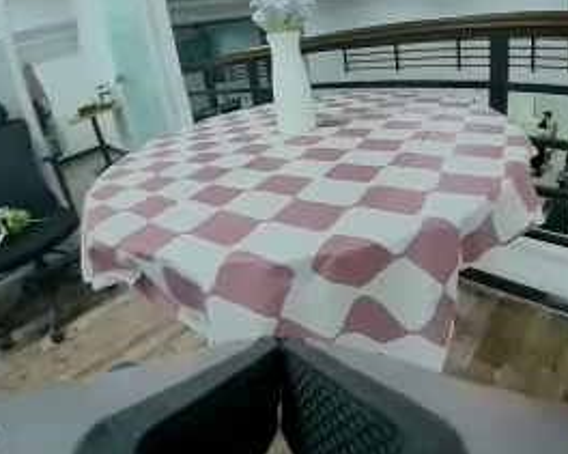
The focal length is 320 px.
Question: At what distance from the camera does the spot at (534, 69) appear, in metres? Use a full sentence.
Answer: Along the camera's viewing axis, the spot at (534, 69) is 4.54 metres out.

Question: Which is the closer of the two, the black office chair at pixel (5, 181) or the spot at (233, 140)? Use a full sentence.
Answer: Looking at the black office chair at pixel (5, 181) and the spot at (233, 140), the camera sits closer to the spot at (233, 140).

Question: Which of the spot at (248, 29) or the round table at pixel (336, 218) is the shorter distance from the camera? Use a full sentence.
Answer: Of the spot at (248, 29) and the round table at pixel (336, 218), the camera is closer to the round table at pixel (336, 218).

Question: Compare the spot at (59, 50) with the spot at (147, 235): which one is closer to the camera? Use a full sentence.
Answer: The nearer to the camera, of the spot at (59, 50) and the spot at (147, 235), is the spot at (147, 235).

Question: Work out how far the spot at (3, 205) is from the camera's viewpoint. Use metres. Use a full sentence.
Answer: From the lens, the spot at (3, 205) is about 1.38 metres away.

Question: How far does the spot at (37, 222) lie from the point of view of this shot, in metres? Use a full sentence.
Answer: Seen from the camera, the spot at (37, 222) lies at a depth of 1.39 metres.

